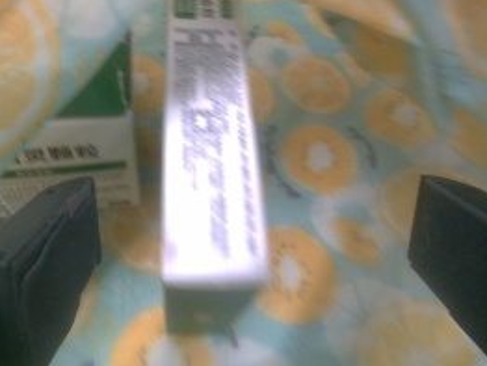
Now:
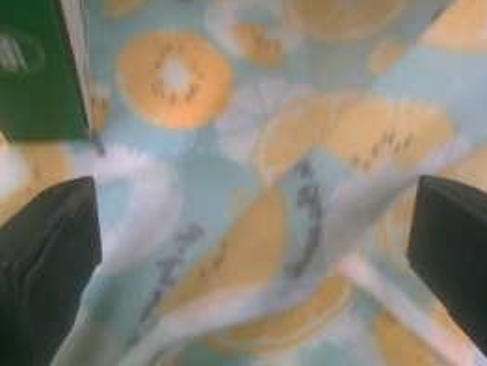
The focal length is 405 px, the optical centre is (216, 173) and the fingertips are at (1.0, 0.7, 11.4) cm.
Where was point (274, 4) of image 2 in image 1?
[370, 202]
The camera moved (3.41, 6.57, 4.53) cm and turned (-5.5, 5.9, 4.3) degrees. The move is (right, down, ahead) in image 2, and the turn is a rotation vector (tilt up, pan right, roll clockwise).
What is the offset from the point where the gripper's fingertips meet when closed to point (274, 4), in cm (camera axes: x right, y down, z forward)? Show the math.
In image 1: (370, 202)
Lens distortion: small
With the camera's turn undone = (370, 202) rotated by (5.5, -5.9, -4.3) degrees = (324, 153)
Parallax in y = 153 - 4 = 149 px
Pixels from centre = 153 - 173 = -20 px
Depth = (focal length × move down - pixels from centre × move ahead) / parallax = (405 × 6.57 - (-20) × 4.53) / 149 = (2660.85 - (-90.6)) / 149 = 2751.45 / 149 = 18.5 cm
Right of the camera = (x - centre x) × depth / focal length = (274 - 216) × 18.5 / 405 = 2.6 cm
Down from the camera = (y - centre y) × depth / focal length = (4 - 173) × 18.5 / 405 = -7.7 cm
From the fingertips = (right, down, depth) - fingertips = (2.6, -7.7, 18.5) - (1.0, 0.7, 11.4) = (1.6, -8.4, 7.1) cm
Between the fingers? no
